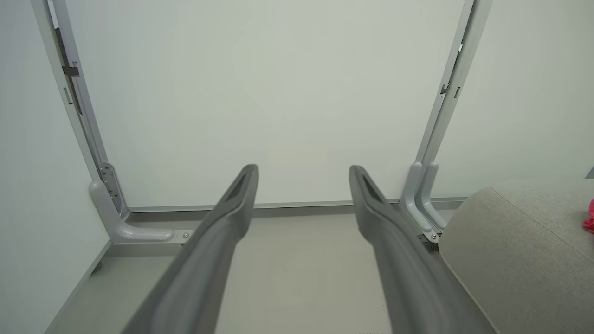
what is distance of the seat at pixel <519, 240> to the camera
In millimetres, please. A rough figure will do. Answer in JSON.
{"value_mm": 394}
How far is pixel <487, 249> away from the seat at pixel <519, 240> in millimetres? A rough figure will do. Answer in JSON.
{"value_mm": 66}
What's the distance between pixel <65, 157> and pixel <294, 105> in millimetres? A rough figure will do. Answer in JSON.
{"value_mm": 512}
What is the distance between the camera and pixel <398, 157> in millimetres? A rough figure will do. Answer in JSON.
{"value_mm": 754}
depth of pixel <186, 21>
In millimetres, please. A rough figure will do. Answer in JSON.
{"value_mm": 493}
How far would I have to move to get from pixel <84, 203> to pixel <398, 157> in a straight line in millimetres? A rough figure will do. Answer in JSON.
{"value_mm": 860}
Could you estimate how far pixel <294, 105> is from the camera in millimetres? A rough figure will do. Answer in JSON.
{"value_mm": 620}
